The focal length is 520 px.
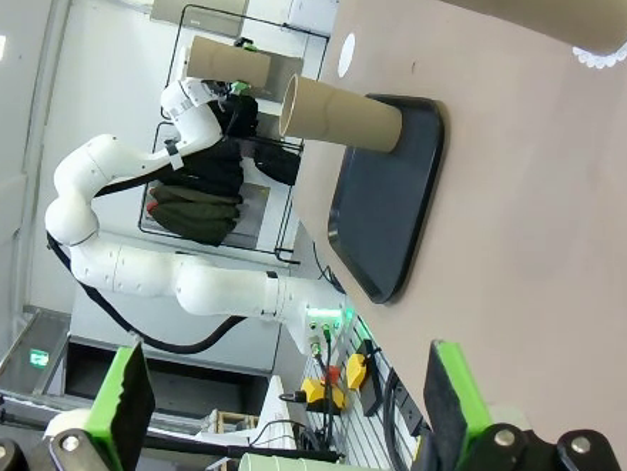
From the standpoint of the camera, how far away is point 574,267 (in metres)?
0.345

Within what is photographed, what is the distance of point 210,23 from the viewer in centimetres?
402.1

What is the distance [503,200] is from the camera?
447 mm

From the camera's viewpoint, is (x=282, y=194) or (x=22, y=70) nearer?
(x=22, y=70)

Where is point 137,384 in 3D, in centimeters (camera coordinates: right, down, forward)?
(-4.4, 3.8, 12.2)

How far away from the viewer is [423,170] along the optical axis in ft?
1.981

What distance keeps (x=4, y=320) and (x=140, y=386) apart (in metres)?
4.785

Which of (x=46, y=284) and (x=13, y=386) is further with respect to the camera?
(x=46, y=284)

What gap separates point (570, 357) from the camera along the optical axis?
1.083 feet

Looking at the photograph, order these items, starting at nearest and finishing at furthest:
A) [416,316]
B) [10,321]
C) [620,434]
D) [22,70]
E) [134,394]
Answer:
[134,394], [620,434], [416,316], [22,70], [10,321]

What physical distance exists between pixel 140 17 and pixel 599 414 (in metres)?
4.399

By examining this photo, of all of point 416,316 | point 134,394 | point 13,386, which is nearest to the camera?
point 134,394

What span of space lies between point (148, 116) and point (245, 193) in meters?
1.093

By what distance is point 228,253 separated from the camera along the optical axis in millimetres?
4627

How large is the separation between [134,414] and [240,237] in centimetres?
457.6

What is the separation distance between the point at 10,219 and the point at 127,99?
140.6cm

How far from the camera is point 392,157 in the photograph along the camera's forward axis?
71.3 centimetres

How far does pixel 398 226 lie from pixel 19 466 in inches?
23.35

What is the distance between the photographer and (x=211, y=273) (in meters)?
1.090

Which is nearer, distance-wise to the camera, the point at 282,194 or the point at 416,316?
the point at 416,316

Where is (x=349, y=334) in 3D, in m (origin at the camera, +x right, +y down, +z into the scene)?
(0.081, 0.218, 1.123)

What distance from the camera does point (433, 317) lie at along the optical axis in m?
0.533

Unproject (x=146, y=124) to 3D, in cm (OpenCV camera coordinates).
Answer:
(-140.7, -92.8, 413.5)
